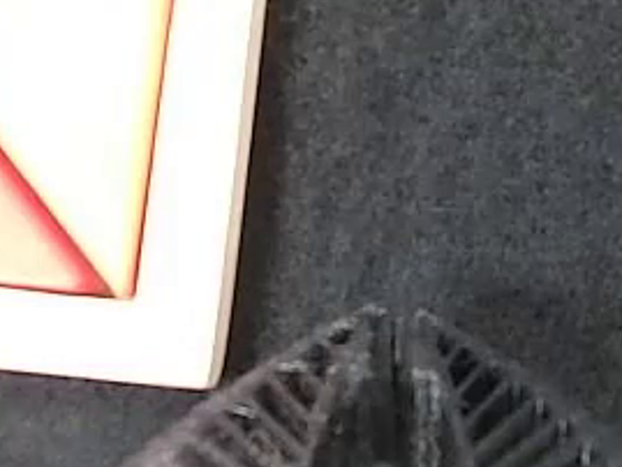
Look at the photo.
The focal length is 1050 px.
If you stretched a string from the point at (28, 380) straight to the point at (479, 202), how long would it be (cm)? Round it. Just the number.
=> 6
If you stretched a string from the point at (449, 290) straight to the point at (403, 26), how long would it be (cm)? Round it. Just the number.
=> 4
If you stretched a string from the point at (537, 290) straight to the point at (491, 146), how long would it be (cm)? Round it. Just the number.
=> 2
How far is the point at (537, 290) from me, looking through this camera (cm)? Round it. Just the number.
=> 13
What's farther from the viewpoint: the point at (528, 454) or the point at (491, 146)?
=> point at (491, 146)
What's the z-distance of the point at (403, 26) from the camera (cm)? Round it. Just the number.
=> 14
